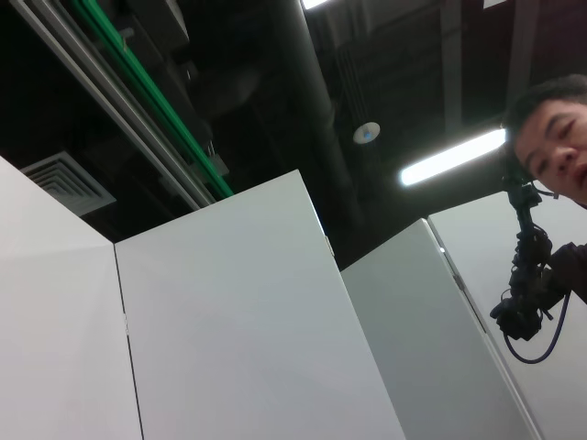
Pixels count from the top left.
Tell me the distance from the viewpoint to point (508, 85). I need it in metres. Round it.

3.77

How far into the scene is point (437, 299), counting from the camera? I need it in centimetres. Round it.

139

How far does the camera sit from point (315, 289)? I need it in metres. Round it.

0.93

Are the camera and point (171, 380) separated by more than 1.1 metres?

No.

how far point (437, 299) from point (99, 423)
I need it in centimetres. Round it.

89

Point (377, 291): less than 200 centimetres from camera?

Yes.

